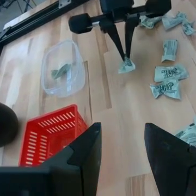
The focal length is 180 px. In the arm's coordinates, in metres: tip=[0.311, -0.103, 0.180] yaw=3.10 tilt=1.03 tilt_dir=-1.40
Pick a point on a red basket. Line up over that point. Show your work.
Red basket: at (49, 135)
Spot straight below the gripper: (159, 185)
Gap right in the picture ≈ -0.200 m
Gap up in the picture ≈ 0.106 m
Picture right, in the arm's axes = (cos(yaw), sin(yaw)) = (cos(3.10), sin(3.10)) = (-0.999, 0.042)
Picture up, in the arm's axes = (-sin(yaw), cos(yaw)) = (-0.042, -0.999)
Move = gap right × picture right + gap up × picture up = -0.200 × (-0.999, 0.042) + 0.106 × (-0.042, -0.999) = (0.195, -0.114) m
Goal = tip + move = (0.311, -0.103) + (0.195, -0.114) = (0.506, -0.217) m
Distance to move = √(0.195² + (-0.114)²) = 0.226 m
Lined up to begin with (within 0.02 m)? 0.226 ≥ 0.02, so no
